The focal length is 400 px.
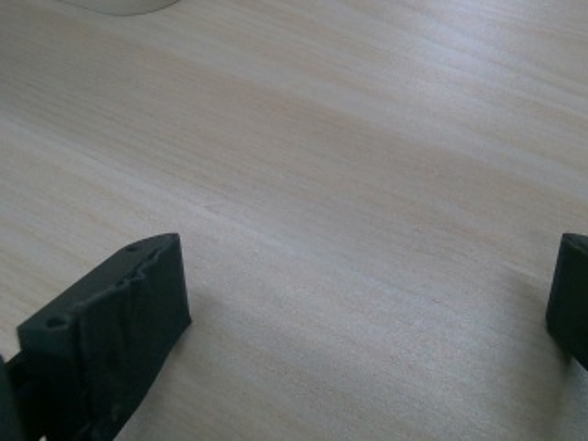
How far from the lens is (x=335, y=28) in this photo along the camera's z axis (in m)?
0.153

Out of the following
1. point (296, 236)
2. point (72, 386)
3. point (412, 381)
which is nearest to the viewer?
point (72, 386)

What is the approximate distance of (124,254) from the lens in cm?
7.7

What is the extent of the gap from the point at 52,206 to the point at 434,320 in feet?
0.382

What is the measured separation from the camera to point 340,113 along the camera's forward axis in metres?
0.135

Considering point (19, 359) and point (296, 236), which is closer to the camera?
point (19, 359)

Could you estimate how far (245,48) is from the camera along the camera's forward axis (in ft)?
0.499

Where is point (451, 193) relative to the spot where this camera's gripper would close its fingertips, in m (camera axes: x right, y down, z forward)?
(0.029, -0.015, 0.006)

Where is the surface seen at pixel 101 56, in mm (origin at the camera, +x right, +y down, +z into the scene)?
(-71, -62, 156)

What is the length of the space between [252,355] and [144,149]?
7.6cm

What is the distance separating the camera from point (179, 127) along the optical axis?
137 millimetres

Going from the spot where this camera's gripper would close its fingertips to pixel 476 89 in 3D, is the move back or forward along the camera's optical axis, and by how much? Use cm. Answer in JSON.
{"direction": "forward", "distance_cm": 2.4}

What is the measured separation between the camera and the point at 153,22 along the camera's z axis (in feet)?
0.532

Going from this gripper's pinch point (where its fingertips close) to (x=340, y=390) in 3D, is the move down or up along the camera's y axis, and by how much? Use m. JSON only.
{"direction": "down", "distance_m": 0.035}

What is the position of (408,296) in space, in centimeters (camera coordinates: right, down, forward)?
(3.1, 2.1, 10.5)

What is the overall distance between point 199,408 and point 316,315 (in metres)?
0.036

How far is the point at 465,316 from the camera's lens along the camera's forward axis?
10.1 cm

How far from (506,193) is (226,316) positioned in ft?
0.292

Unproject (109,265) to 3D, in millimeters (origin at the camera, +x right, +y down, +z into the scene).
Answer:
(-32, 8, 73)

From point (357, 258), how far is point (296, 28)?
9.7 centimetres

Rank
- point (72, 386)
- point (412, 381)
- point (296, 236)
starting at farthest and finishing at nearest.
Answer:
point (296, 236)
point (412, 381)
point (72, 386)

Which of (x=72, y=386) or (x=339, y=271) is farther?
(x=339, y=271)

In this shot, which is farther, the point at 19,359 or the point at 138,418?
the point at 138,418

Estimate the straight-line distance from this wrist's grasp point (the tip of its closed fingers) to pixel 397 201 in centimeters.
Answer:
1.9

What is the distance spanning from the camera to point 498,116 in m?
0.129

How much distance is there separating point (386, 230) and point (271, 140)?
0.158ft

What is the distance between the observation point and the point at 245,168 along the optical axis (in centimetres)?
12.8
